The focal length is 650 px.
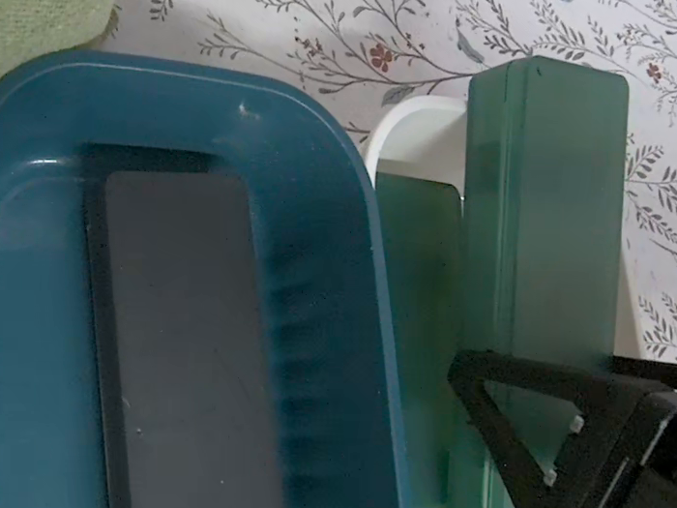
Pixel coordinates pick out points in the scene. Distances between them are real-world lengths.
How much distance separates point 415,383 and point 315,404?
0.054 meters

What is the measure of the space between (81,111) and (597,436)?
0.206m

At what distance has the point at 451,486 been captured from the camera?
31.7 cm

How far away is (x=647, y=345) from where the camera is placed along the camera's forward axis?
1.585 ft

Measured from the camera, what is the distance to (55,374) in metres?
0.234

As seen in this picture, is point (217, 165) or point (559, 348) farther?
point (559, 348)

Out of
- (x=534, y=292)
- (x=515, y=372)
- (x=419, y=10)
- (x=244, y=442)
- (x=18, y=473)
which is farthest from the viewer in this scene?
(x=419, y=10)

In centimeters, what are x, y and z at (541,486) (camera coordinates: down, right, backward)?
(8.0, 6.8, -27.3)

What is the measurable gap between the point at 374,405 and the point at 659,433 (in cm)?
8.3

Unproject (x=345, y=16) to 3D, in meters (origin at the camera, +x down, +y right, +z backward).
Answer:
(-0.120, 0.000, -0.376)

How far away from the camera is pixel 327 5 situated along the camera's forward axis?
369 millimetres

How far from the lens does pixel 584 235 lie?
1.078ft

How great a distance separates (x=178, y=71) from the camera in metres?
0.230

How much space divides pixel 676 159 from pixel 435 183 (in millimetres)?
265

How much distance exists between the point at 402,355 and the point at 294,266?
2.47 inches

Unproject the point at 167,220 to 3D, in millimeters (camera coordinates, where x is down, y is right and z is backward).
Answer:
(-13, -67, -250)

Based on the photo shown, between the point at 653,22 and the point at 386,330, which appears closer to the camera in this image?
the point at 386,330

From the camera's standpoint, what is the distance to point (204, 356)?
25.1 centimetres

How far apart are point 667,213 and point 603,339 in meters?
0.223

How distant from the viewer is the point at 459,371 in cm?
30.3

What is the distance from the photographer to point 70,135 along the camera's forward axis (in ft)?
0.788

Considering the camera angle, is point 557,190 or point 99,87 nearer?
point 99,87

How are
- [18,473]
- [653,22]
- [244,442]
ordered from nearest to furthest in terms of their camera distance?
1. [18,473]
2. [244,442]
3. [653,22]
